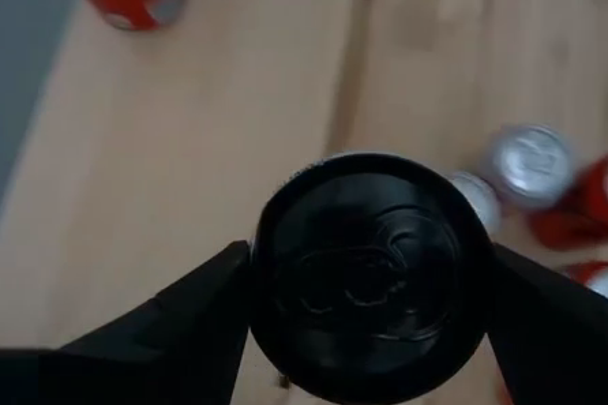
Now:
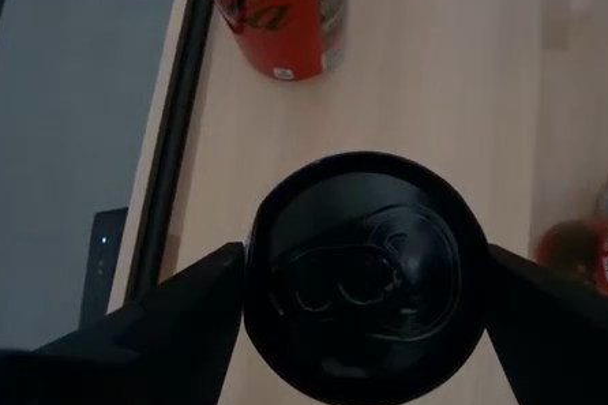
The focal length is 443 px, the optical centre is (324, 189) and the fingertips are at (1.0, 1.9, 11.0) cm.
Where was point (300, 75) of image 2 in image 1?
[137, 26]
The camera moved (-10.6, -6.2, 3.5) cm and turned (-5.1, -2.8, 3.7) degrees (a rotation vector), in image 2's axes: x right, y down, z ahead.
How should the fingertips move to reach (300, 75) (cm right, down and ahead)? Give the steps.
Match in image 1: (137, 26)
Lens distortion: small
With the camera's turn undone = (137, 26) rotated by (5.1, 2.8, -3.7) degrees = (144, -4)
Disparity in x = 144 - 300 = -156 px
Pixels from centre = 144 - 324 = -180 px
Depth = (focal length × move right - pixels from centre × move ahead) / disparity = (443 × (-10.6) - (-180) × 3.5) / (-156) = (-4695.8 - (-630)) / (-156) = -4065.8 / (-156) = 26.1 cm
Right of the camera = (x - centre x) × depth / focal length = (300 - 324) × 26.1 / 443 = -1.4 cm
Down from the camera = (y - centre y) × depth / focal length = (75 - 189) × 26.1 / 443 = -6.7 cm
Offset = (right, down, depth) - fingertips = (-1.4, -6.7, 26.1) - (1.0, 1.9, 11.0) = (-2.4, -8.6, 15.1) cm
If I closed now, would that point be between the fingertips? no
